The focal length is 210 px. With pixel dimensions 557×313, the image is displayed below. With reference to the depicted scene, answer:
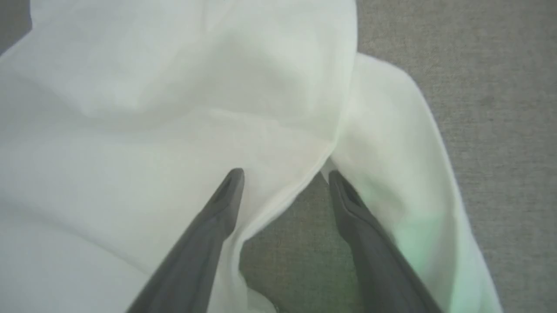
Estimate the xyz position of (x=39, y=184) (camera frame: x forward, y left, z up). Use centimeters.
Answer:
(12.9, 15.3, -1.8)

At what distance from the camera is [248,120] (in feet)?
0.40

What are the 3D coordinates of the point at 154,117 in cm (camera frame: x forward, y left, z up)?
(13.1, 7.7, 2.4)

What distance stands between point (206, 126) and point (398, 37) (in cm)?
12.5

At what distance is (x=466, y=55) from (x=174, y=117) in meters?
0.17

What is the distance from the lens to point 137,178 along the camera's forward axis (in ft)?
0.42

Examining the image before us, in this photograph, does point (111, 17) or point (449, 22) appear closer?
point (449, 22)

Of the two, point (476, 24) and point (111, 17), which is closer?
point (476, 24)

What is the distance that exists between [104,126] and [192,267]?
0.403 ft

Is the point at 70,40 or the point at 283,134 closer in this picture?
the point at 283,134

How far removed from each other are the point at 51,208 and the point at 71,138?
1.78 inches

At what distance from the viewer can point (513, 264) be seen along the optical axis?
0.297 feet

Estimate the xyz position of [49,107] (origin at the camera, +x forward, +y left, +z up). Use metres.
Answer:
(0.132, 0.150, 0.032)

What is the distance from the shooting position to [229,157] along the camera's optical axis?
12.3cm

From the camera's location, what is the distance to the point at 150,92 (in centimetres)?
13.4

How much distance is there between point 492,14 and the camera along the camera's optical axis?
115 mm

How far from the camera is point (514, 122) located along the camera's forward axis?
3.92 inches

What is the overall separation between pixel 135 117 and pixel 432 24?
0.619 feet

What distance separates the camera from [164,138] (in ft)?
0.42

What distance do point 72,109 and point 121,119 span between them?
0.03 meters

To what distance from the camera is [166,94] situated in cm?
13.1
